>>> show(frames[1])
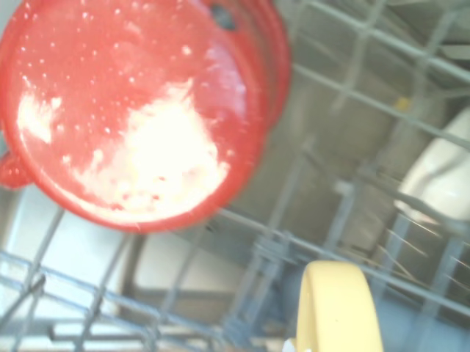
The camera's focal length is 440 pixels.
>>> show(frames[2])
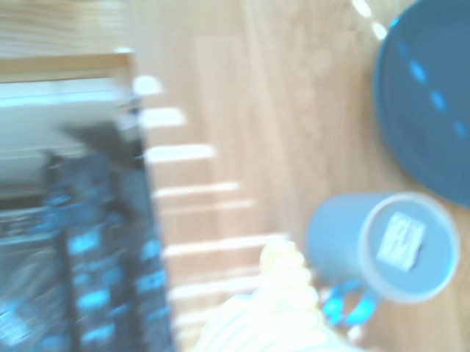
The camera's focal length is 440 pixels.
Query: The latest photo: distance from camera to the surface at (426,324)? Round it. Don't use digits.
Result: Forty centimetres
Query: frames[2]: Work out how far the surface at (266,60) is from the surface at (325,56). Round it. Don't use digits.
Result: Six centimetres
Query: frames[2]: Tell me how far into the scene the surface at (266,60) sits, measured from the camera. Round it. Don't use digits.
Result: Thirty-eight centimetres
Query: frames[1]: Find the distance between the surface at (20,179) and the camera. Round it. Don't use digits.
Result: Sixteen centimetres
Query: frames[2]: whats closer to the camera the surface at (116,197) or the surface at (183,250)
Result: The surface at (183,250)
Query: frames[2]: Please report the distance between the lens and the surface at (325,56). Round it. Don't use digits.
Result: Forty centimetres
